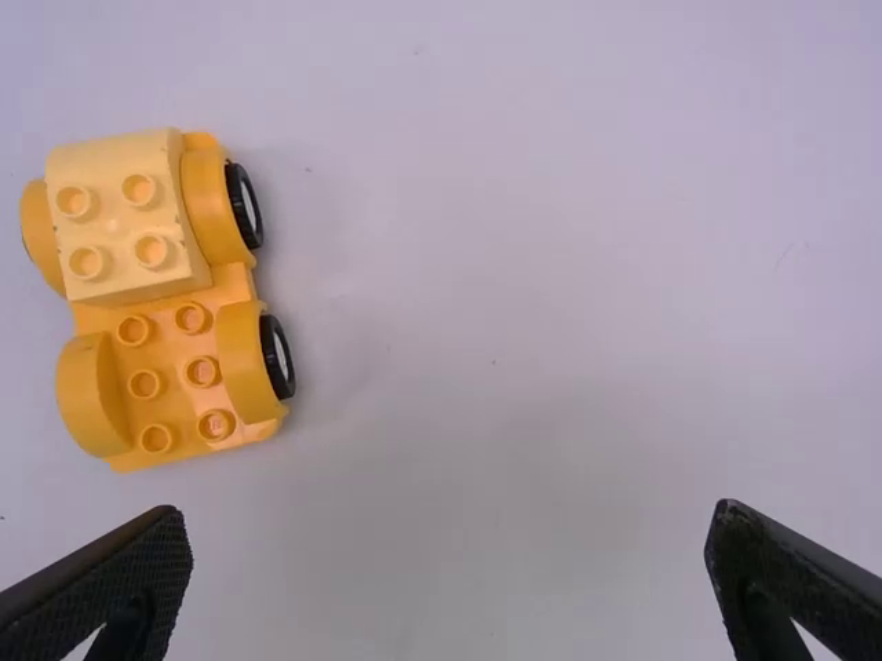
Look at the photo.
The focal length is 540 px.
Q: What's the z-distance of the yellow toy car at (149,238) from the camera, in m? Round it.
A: 0.14 meters
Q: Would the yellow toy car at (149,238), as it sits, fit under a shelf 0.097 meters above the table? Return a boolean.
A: True
